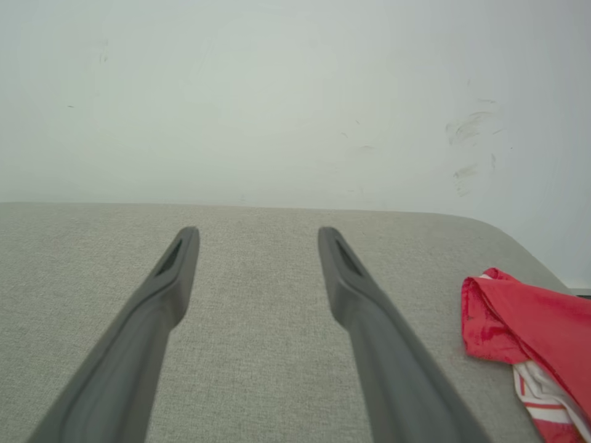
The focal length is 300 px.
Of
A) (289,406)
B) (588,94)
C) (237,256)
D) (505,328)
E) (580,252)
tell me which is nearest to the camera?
(289,406)

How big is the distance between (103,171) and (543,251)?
3.507ft

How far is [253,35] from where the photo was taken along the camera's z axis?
1.807 feet

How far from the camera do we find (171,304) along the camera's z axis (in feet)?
0.26

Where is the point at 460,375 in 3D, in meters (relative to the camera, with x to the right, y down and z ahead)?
(0.141, 0.133, 0.275)

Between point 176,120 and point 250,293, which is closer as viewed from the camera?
point 250,293

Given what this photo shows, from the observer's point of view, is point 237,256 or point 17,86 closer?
point 237,256

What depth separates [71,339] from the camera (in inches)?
10.45

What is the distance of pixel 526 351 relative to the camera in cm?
27.6

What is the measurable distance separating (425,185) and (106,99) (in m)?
0.72

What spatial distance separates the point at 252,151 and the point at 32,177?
0.58 metres

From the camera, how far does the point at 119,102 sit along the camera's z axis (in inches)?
23.67

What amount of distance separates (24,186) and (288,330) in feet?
2.75

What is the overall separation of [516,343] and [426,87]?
0.48 m

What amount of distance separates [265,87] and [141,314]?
601 mm

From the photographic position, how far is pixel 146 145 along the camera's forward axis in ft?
2.12

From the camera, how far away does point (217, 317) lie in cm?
30.2

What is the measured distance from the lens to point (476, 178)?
687 mm

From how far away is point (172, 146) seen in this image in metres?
0.65

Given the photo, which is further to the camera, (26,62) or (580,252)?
(580,252)

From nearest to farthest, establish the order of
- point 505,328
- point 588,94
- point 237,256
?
point 505,328 → point 237,256 → point 588,94

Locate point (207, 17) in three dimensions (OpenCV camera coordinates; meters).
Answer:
(-0.161, -0.380, 0.535)

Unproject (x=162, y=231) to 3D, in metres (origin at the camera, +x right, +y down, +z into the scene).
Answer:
(-0.203, 0.014, 0.442)
